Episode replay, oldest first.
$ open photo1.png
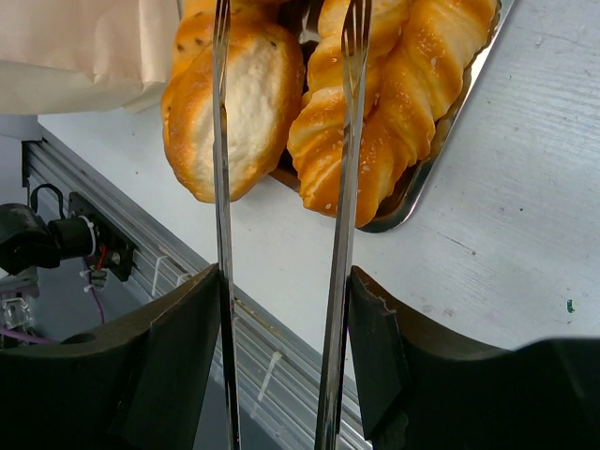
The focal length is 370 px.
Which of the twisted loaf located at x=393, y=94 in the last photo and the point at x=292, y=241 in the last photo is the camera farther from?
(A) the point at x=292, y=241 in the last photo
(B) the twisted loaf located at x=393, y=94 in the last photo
(A) the point at x=292, y=241 in the last photo
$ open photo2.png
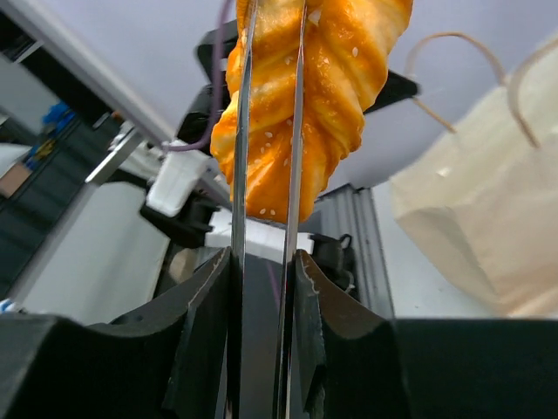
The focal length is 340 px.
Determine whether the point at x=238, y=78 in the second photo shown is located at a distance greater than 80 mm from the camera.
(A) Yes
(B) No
(A) Yes
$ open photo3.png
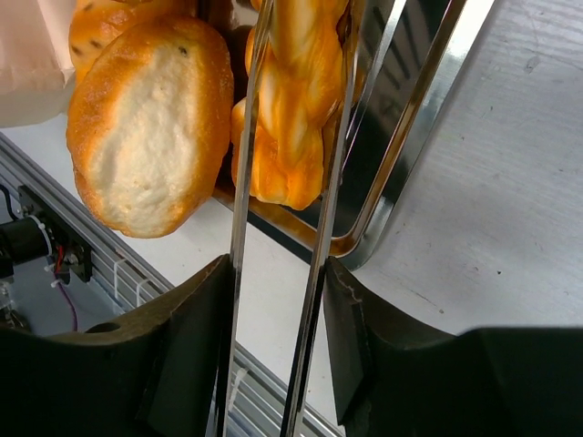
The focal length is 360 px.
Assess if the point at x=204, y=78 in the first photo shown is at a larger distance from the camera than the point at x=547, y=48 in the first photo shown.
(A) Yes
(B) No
(A) Yes
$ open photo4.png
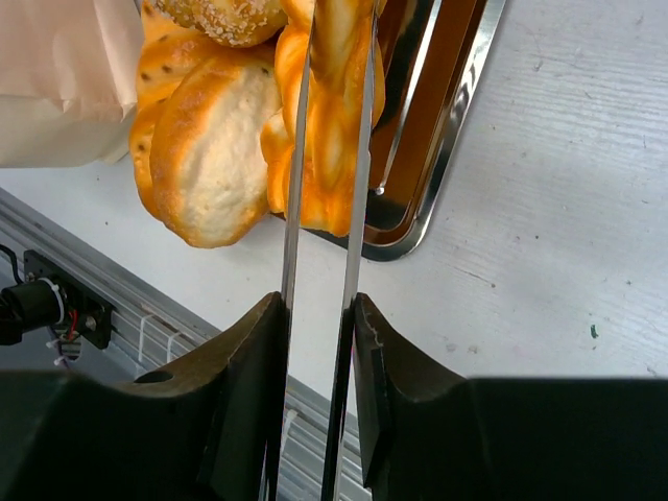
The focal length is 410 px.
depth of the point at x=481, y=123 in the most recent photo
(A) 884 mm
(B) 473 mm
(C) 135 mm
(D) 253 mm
(D) 253 mm
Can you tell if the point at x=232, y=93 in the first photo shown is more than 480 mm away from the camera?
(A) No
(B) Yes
(A) No
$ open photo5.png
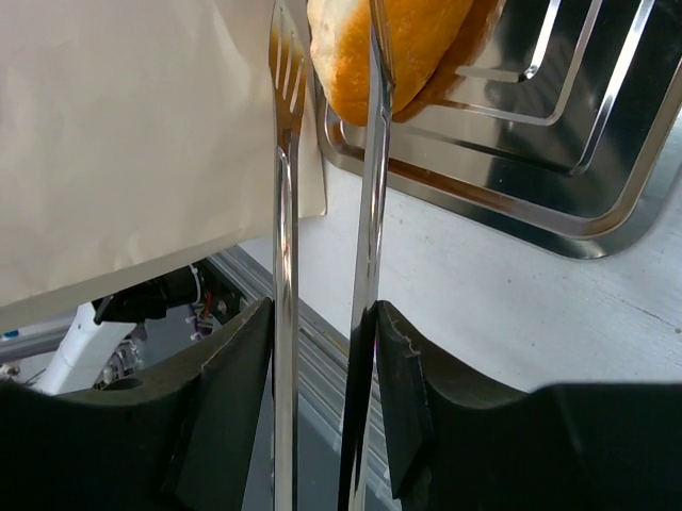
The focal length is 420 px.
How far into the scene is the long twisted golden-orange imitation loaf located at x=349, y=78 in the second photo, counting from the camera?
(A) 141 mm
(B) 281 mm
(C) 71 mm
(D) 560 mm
(A) 141 mm
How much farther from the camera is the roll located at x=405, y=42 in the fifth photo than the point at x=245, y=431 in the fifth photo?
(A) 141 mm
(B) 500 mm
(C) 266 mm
(A) 141 mm
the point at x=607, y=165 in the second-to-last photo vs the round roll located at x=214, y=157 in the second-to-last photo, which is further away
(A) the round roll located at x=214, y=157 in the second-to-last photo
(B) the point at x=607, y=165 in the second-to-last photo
(A) the round roll located at x=214, y=157 in the second-to-last photo
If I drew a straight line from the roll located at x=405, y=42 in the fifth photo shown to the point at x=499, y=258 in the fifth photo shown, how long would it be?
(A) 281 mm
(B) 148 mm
(B) 148 mm
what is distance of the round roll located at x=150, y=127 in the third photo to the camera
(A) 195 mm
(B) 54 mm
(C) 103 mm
(A) 195 mm
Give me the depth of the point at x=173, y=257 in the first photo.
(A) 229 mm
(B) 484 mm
(B) 484 mm
